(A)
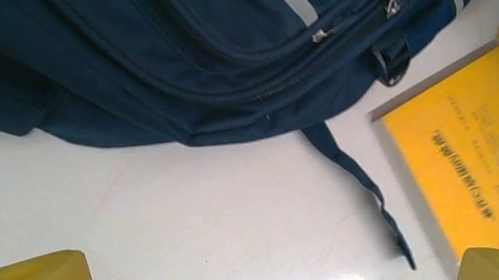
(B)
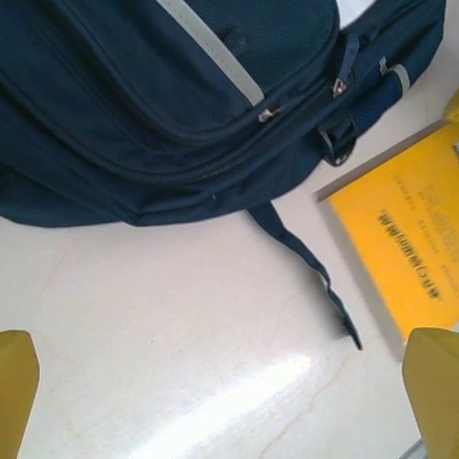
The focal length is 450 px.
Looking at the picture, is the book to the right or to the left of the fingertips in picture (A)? Right
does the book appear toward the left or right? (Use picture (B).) Right
